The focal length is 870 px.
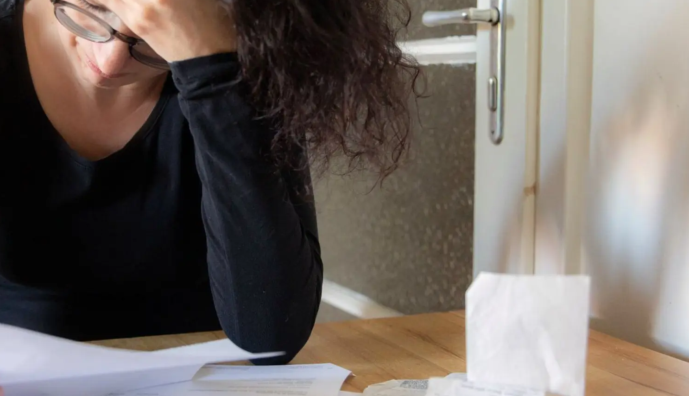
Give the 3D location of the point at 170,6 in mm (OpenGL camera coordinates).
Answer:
(-155, 171, -770)

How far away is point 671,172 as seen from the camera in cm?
96

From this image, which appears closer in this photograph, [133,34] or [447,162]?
[133,34]

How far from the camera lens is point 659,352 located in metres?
0.93

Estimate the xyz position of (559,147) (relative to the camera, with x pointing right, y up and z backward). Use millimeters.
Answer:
(268, 63, -1118)

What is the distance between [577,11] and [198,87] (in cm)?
52

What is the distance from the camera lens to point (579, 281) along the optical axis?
1.99 feet

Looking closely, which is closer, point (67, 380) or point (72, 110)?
point (67, 380)

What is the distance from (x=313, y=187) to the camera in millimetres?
1098

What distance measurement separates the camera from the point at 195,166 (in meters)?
1.04

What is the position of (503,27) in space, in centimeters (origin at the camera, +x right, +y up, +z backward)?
(21, 23, -119)

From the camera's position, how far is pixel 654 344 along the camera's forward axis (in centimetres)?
100

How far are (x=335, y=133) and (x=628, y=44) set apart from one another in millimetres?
364

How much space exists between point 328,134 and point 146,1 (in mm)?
237

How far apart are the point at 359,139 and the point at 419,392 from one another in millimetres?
321

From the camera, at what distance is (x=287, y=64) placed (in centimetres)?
81

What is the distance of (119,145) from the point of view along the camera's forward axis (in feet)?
3.34

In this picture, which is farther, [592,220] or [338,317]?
[338,317]

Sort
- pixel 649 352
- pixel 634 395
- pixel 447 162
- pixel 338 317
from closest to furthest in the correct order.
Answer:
1. pixel 634 395
2. pixel 649 352
3. pixel 447 162
4. pixel 338 317

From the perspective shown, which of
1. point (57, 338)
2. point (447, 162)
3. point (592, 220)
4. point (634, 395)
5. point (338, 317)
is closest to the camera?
point (57, 338)

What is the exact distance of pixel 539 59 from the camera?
115cm

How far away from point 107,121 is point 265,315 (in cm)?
33

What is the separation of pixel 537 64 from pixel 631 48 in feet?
0.52
